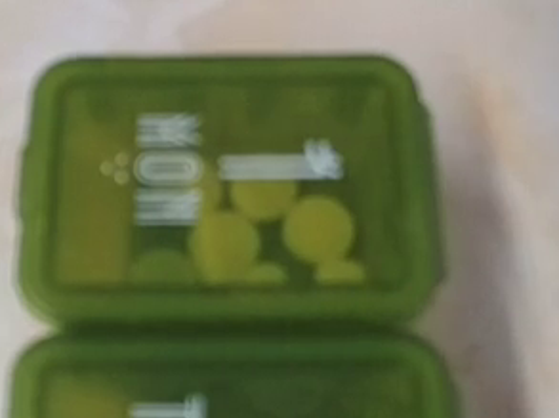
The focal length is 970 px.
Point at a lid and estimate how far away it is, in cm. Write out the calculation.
Location: (201, 189)
Edge pixels: (21, 192), (433, 188)
Apparent span = sqrt((433 - 21)**2 + (192 - 188)**2) = 412 px
Real span ~ 4.0 cm
Depth = focal length * real span / apparent span = 970 * 4.0 / 412 = 9.4 cm
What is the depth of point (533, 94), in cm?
12.3
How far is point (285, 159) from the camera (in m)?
0.09
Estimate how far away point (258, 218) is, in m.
0.09
